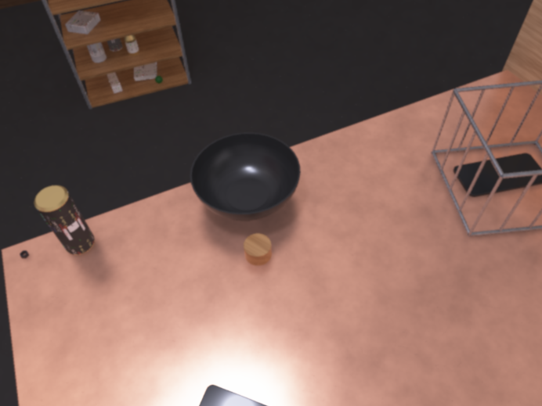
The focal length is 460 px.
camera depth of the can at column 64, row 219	0.72 m
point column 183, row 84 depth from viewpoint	2.38 m
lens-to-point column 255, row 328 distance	0.70 m
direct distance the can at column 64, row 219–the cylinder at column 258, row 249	0.31 m
